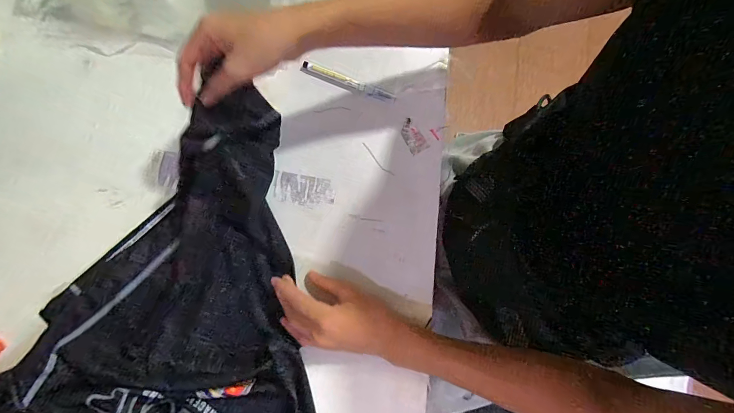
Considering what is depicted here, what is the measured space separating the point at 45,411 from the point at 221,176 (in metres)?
0.33

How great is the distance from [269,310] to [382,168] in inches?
9.10

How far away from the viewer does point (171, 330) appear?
0.41 m

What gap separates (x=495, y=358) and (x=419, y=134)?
286 millimetres

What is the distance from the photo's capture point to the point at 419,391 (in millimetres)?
415

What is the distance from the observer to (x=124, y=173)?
0.46 m

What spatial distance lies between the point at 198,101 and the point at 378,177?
0.23m

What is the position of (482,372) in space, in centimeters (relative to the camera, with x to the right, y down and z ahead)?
(12.2, 17.5, 36.3)

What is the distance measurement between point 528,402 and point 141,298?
454 mm

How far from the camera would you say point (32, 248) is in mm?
436

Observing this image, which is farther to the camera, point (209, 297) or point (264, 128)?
point (209, 297)

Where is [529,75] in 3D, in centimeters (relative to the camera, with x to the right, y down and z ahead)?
(72.6, -58.9, 154.8)

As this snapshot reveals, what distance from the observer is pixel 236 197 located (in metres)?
0.41

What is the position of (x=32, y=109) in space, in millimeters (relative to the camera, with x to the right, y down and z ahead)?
(-464, -135, 468)

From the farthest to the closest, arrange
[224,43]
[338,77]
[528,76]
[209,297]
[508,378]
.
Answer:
[528,76] > [338,77] > [209,297] > [508,378] > [224,43]

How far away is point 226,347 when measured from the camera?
407 millimetres

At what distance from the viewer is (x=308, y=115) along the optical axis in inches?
18.84

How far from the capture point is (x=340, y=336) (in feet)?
1.21

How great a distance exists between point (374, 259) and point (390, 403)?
0.568ft

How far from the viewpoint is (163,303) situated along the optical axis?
41.5cm

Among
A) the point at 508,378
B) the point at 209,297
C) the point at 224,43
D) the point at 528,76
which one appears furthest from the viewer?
the point at 528,76

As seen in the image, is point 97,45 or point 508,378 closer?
point 508,378

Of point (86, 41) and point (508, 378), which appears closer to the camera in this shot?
point (508, 378)
